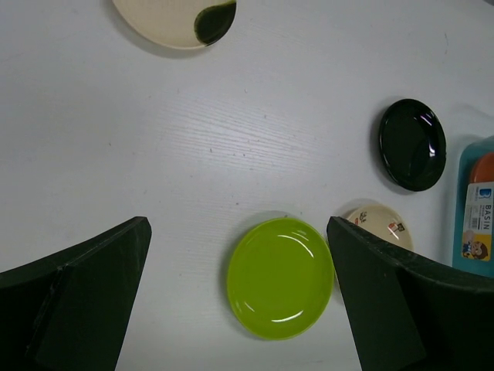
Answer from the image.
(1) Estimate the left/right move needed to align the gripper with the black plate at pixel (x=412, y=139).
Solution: Right by 275 mm
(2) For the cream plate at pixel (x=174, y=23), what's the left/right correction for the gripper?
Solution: Left by 83 mm
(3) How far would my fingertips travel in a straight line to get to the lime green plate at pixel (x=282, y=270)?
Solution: ~258 mm
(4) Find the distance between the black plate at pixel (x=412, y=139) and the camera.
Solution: ~491 mm
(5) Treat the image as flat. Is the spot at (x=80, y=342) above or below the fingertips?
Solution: Below
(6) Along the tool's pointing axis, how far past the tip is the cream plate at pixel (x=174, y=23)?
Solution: ~298 mm
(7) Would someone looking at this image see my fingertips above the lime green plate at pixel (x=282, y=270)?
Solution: Yes
